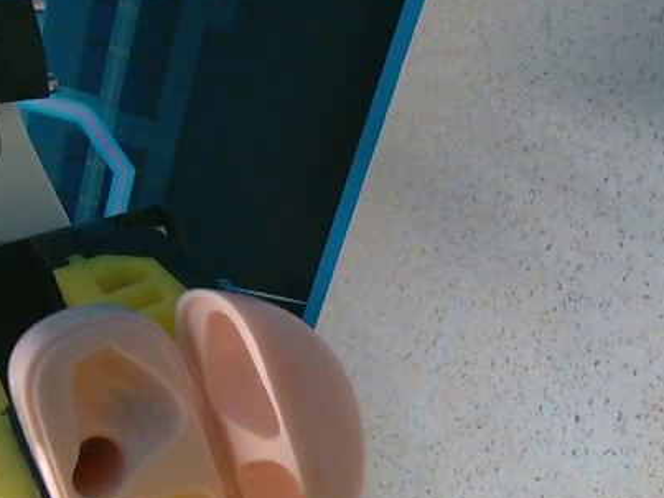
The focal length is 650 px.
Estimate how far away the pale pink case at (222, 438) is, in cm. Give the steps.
Real size ≈ 4.6 cm
Opposite edges: (18, 417), (362, 453)
Apparent size = √((362 - 18)² + (453 - 417)²) = 346 px
Distance = focal length × real size / apparent size = 650 × 4.6 / 346 = 8.6 cm
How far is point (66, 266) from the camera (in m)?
0.137
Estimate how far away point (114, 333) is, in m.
0.088
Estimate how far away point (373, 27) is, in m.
0.646
